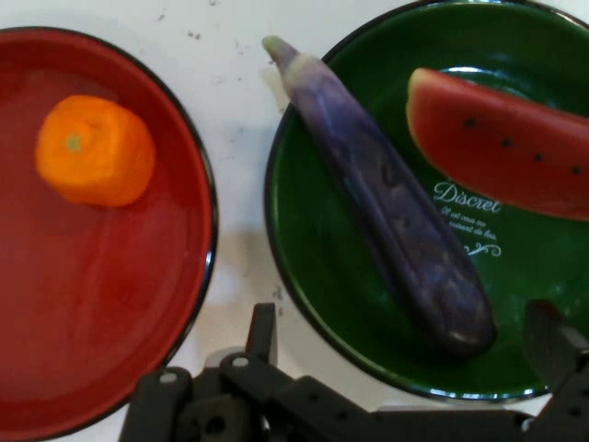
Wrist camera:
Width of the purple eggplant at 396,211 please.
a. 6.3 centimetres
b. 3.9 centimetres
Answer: b. 3.9 centimetres
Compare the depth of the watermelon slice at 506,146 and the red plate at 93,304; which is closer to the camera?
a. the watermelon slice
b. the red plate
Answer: a. the watermelon slice
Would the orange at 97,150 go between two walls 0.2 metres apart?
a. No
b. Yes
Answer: b. Yes
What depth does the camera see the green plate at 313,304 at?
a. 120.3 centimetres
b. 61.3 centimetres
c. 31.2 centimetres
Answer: c. 31.2 centimetres
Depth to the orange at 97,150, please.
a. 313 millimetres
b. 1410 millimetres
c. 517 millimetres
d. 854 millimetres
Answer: a. 313 millimetres
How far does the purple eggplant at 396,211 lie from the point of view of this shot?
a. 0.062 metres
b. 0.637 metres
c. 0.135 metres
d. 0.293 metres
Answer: d. 0.293 metres
